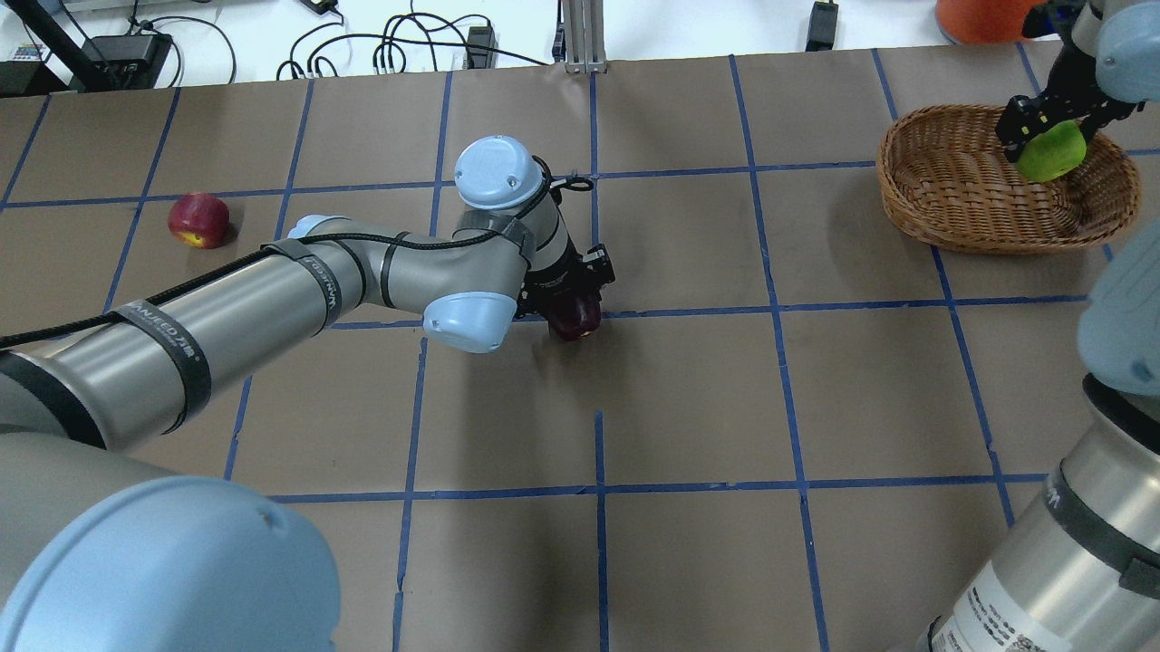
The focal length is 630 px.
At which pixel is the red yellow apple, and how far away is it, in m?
(198, 220), 0.910 m
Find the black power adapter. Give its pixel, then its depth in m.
(477, 58), 1.169 m
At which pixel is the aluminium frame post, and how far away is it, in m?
(584, 20), 0.972 m
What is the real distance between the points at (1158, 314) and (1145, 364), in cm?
2.6
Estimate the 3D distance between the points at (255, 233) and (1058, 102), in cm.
109.0
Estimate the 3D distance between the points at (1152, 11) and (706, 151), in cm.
54.4
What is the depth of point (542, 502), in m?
0.780
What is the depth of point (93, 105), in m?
1.105
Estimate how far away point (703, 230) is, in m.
0.934
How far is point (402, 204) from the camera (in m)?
0.985
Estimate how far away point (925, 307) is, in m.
0.864
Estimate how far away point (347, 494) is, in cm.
80.0
